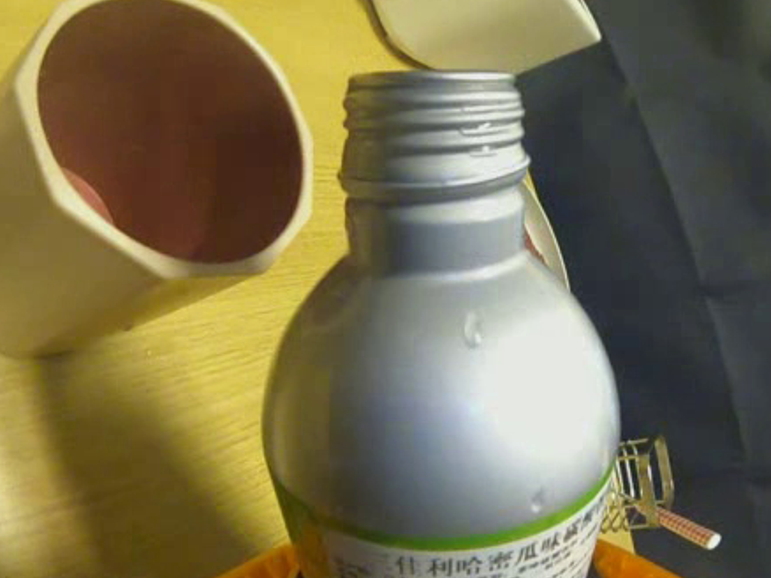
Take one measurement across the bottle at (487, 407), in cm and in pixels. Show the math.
True size ≈ 5.5 cm
Edges: (271, 373), (617, 428)
Apparent size = sqrt((617 - 271)^2 + (428 - 373)^2) = 350 px
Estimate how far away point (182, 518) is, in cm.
17.2
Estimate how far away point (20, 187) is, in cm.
8.4
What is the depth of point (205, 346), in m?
0.21
